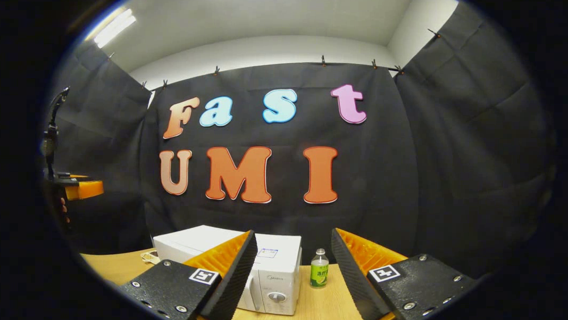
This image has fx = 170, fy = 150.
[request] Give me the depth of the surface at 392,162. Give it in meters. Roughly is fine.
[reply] 0.70 meters.
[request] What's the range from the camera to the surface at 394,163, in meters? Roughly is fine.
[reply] 0.69 meters.
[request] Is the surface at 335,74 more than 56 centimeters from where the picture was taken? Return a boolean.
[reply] True
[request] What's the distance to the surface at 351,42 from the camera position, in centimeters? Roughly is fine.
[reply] 147 centimeters.
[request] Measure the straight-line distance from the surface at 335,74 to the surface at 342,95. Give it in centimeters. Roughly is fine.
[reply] 19 centimeters.
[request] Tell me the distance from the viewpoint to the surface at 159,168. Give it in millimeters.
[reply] 826 millimeters.
